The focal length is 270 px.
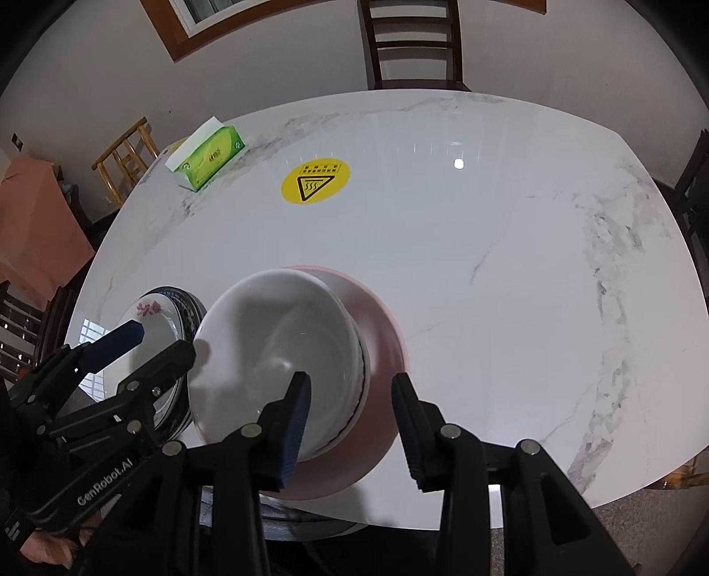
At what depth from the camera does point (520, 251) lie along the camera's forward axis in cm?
24.2

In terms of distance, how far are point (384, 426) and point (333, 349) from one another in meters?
0.06

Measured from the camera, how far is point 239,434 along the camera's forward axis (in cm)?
7.3

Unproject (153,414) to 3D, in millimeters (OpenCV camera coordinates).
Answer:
(-93, 51, 96)

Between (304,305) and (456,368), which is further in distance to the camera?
(456,368)

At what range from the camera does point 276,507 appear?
222 millimetres

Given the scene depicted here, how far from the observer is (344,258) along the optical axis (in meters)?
0.28

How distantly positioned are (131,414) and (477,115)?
0.58m

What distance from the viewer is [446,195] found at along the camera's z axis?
0.29 meters

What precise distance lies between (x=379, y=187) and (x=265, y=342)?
23.6 centimetres

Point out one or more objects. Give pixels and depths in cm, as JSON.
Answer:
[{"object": "flowered plate", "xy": [150, 317], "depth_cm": 27.9}, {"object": "pink plate", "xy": [380, 336], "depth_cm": 14.7}, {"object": "white bowl", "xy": [275, 341], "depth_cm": 19.0}]

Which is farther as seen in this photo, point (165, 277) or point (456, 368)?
point (165, 277)

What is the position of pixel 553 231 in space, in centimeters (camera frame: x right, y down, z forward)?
(23.9, -8.8, 24.4)

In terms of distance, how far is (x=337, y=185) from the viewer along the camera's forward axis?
33.0cm

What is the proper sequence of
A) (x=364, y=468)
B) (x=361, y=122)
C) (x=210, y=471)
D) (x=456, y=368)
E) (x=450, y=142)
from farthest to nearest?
(x=361, y=122)
(x=450, y=142)
(x=456, y=368)
(x=364, y=468)
(x=210, y=471)

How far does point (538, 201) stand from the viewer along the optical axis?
0.26 meters

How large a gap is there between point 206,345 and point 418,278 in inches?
7.59

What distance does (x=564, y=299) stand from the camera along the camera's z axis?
212 mm
